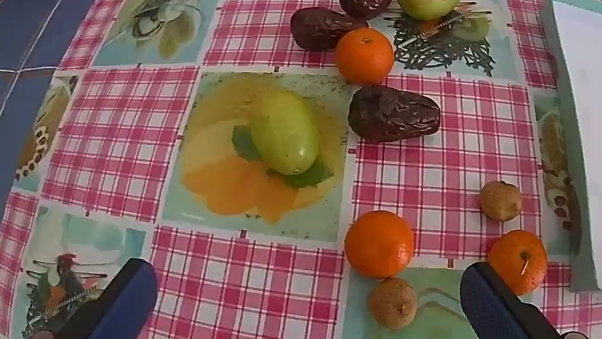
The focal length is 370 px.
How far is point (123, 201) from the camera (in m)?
0.21
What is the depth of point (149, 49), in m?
0.27
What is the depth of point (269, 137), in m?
0.19
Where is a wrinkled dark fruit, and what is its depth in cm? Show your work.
Position in the image: (383, 115)
Edge pixels: (392, 141), (396, 89)
Size in pixels = √((396 − 392)² + (141 − 89)²) = 52 px
True size ≈ 2.8 cm
Depth = focal length × true size ÷ size in pixels = 370 × 2.8 ÷ 52 = 19.9 cm
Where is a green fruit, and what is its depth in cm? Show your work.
Position in the image: (284, 128)
Edge pixels: (270, 90), (298, 173)
Size in pixels = √((298 − 270)² + (173 − 90)²) = 88 px
True size ≈ 4.7 cm
Depth = focal length × true size ÷ size in pixels = 370 × 4.7 ÷ 88 = 19.8 cm
